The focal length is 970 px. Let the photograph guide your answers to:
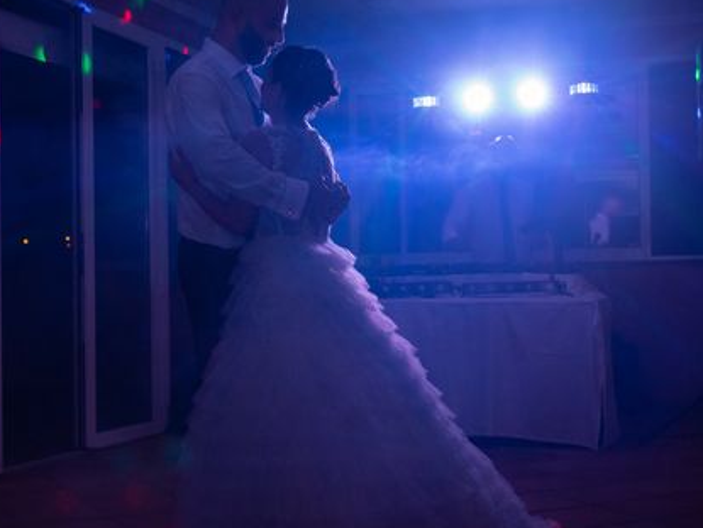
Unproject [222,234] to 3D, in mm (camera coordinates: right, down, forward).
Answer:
(-314, -72, 2349)

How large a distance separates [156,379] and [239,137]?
3.90 meters

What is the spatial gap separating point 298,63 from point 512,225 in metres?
4.99

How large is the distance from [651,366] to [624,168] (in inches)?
58.2

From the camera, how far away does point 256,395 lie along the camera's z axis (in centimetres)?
218

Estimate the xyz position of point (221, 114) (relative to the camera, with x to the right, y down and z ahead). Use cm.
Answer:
(-31, -36, 231)

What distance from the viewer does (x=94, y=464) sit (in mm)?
4805

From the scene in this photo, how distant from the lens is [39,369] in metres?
7.10

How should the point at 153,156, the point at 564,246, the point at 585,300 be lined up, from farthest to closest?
1. the point at 564,246
2. the point at 153,156
3. the point at 585,300

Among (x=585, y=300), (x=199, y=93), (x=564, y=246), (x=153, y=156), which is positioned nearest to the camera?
(x=199, y=93)

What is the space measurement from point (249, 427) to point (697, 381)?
5.44 metres

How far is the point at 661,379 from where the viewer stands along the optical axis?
694 centimetres

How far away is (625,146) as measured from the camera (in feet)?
23.7

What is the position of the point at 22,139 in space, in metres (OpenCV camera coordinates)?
(-2.45, -0.93, 7.15)

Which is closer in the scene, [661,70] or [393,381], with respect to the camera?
[393,381]

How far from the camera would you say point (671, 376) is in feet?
22.7

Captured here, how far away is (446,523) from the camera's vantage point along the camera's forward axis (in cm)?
224

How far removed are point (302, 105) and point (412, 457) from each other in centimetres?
90

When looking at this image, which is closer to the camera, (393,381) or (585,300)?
(393,381)

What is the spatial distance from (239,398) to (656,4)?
18.2ft

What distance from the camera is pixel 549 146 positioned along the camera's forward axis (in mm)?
7261

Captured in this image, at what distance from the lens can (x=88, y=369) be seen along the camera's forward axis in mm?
5297

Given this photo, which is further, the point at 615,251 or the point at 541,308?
the point at 615,251
